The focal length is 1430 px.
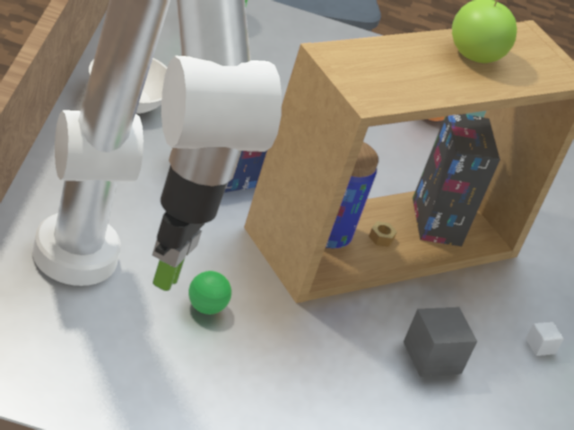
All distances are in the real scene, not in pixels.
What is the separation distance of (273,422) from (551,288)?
1.744ft

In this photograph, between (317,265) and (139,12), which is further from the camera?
(317,265)

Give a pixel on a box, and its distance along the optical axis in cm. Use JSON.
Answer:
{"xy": [455, 179], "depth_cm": 195.9}

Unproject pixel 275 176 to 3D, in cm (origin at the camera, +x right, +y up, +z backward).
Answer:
(-1.5, 5.1, -188.4)

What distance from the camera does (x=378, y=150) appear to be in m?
2.198

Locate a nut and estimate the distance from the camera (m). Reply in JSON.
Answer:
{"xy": [382, 234], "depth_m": 1.991}

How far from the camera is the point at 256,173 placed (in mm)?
2030

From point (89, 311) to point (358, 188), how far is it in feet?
1.279

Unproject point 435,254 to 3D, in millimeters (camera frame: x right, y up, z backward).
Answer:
(208, -56, -2013)

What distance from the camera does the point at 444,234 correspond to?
2.024 m

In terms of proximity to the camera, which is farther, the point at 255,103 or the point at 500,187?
the point at 500,187

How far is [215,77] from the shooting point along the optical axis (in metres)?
1.283

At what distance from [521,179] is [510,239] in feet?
0.311

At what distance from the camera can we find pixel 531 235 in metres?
2.131

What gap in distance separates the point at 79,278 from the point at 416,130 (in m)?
0.692

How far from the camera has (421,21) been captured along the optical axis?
13.028 feet

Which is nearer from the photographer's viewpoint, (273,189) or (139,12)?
(139,12)

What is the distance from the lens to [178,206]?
135.5cm

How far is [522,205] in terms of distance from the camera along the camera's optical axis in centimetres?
203.2
